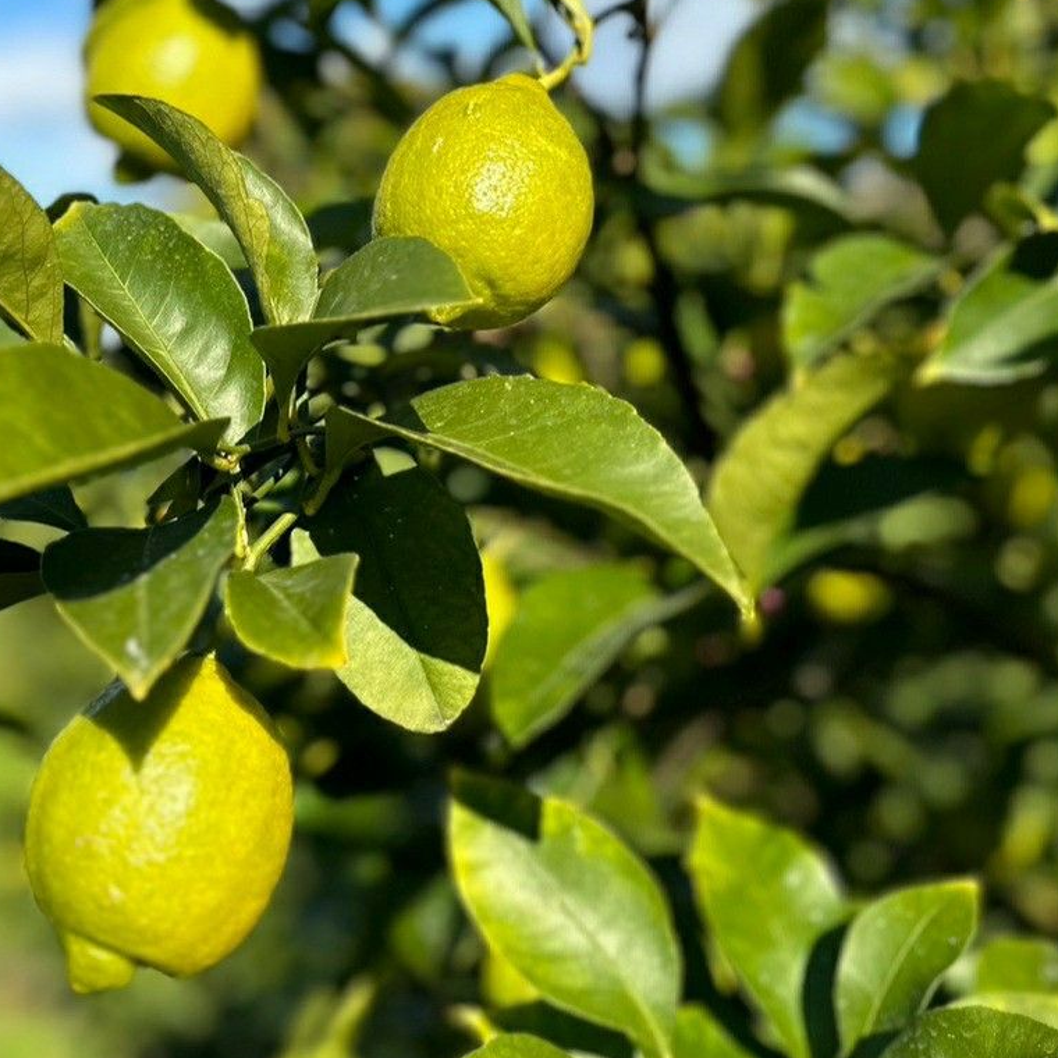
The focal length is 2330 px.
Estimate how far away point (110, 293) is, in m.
0.635
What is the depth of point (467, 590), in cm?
62.4
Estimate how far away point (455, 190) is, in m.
0.620
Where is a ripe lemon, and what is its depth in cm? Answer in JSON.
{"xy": [160, 826], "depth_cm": 57.6}
